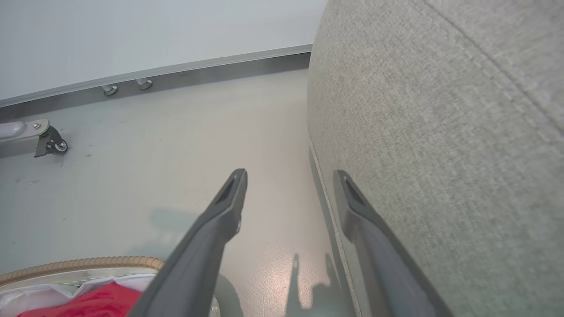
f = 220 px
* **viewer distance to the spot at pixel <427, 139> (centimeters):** 10.3
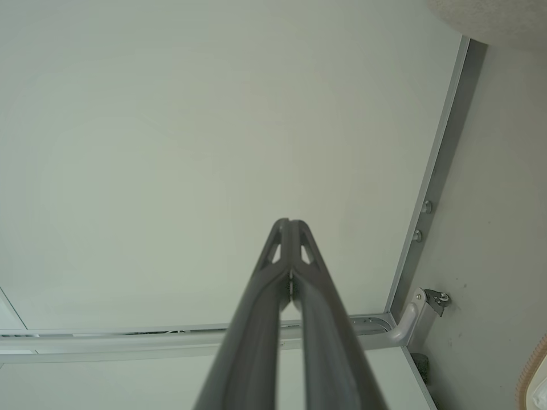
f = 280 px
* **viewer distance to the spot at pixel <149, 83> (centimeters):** 56.8
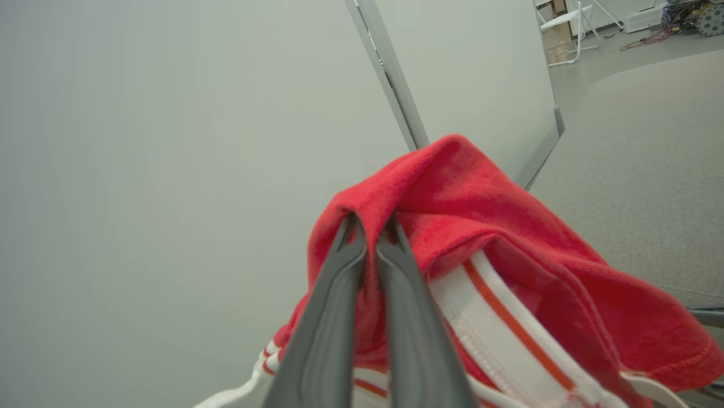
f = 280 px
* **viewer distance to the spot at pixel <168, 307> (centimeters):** 41.5
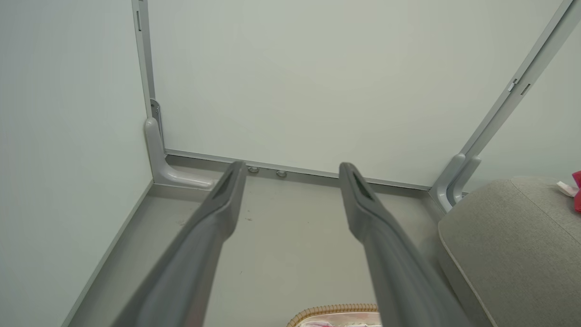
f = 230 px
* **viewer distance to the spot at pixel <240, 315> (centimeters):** 48.2
